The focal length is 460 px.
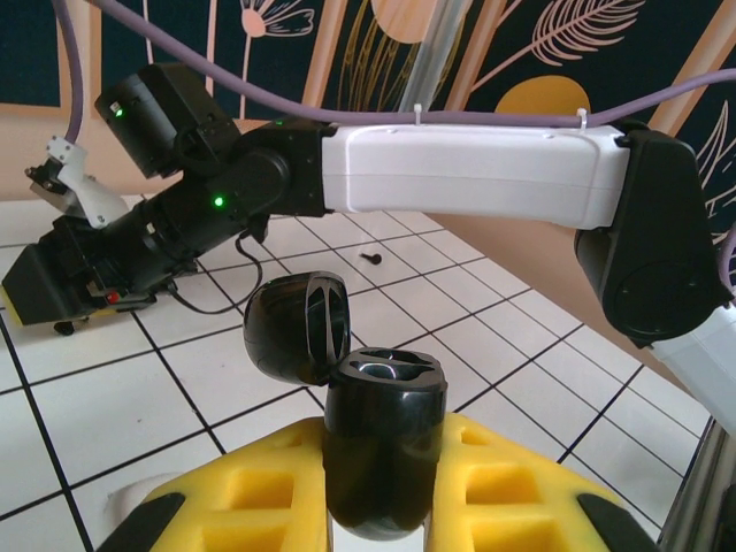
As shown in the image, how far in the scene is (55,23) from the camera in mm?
482

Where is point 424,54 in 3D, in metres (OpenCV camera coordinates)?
(0.115, -0.435, 0.879)

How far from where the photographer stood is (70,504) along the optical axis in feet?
0.953

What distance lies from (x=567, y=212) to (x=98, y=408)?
367 mm

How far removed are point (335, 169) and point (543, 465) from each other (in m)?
0.242

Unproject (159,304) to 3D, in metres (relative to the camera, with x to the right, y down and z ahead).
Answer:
(-0.213, 0.026, 0.467)

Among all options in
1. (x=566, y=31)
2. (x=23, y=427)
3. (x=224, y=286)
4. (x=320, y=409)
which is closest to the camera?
(x=23, y=427)

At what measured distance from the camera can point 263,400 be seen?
0.407 m

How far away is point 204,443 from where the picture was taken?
1.161 ft

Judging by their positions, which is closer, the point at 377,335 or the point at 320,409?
the point at 320,409

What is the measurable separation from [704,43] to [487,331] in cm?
49.4

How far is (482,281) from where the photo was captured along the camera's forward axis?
2.436 feet

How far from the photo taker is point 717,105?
24.35 inches

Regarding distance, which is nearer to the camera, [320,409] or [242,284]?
[320,409]

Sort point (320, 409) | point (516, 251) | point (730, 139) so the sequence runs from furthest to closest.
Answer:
point (516, 251) > point (730, 139) > point (320, 409)

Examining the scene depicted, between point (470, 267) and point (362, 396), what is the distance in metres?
0.724

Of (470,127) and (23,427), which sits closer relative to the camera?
(470,127)

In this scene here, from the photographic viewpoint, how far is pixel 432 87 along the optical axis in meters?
0.901

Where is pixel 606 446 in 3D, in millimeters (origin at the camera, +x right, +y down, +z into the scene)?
(264, 184, 494)

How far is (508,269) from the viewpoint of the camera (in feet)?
2.840

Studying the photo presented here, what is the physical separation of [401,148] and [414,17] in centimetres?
67.1

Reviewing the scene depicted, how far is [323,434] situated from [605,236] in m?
0.270

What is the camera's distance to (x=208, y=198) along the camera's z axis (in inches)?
12.60
